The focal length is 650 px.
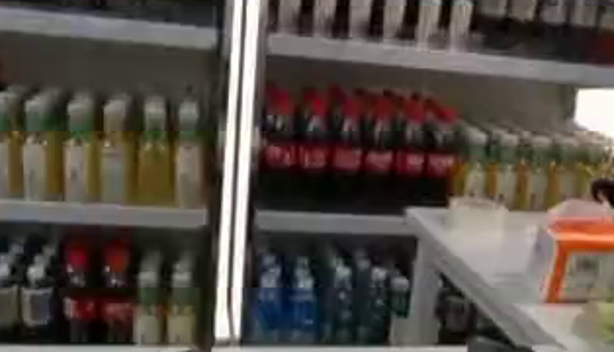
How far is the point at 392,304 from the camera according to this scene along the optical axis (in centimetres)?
143.6

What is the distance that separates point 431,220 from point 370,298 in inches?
13.19

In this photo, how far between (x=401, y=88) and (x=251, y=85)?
61.6 cm

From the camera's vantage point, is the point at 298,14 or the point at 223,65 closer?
the point at 223,65

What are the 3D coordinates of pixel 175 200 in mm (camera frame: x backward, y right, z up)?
(-1331, -268, -52)

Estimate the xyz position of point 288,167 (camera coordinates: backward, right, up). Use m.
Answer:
(-1.361, -0.037, 0.016)

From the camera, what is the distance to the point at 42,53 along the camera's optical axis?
1.55 metres

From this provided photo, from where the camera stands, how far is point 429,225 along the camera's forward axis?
1122 mm

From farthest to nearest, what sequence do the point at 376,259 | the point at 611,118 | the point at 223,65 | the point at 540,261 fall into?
the point at 611,118, the point at 376,259, the point at 223,65, the point at 540,261

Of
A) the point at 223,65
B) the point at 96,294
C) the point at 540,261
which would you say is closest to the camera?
the point at 540,261

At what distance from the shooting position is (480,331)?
1473 millimetres

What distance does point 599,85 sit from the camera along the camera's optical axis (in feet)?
4.92

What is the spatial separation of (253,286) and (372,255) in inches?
12.95

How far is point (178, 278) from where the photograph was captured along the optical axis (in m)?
1.36

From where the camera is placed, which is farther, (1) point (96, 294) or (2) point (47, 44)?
(2) point (47, 44)

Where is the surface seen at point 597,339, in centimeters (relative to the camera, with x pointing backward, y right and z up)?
(-70.9, 32.9, -18.5)

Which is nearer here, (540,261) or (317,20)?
(540,261)

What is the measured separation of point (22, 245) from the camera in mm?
1445

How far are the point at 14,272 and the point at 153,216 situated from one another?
0.31 m

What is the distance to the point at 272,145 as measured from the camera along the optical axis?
1.34 m

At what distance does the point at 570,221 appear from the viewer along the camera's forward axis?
33.37 inches

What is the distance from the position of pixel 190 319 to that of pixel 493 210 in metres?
0.68

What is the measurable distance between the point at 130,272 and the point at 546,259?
0.88 metres
